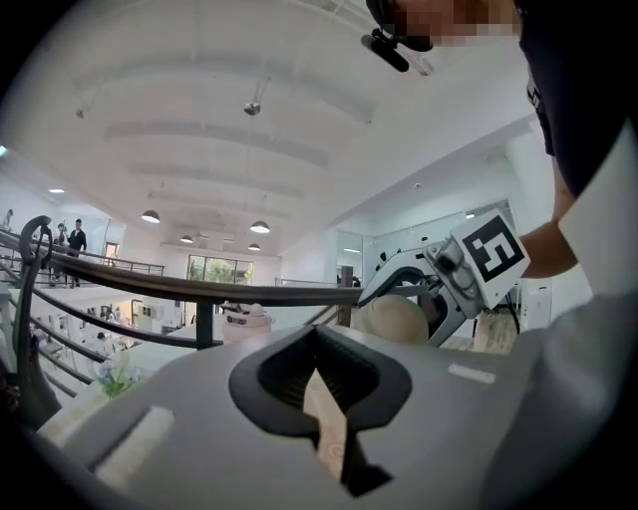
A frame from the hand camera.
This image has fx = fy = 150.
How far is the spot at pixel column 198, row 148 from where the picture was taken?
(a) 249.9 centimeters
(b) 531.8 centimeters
(a)
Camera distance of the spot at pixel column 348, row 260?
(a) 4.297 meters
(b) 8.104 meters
(a)
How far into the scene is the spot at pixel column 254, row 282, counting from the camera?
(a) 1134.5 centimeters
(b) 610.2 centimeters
(b)
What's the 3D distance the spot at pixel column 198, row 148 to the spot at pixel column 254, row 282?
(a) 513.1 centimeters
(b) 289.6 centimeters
(a)
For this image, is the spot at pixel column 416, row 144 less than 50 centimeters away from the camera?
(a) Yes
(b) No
(b)
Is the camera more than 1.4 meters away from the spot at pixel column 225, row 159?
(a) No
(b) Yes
(b)
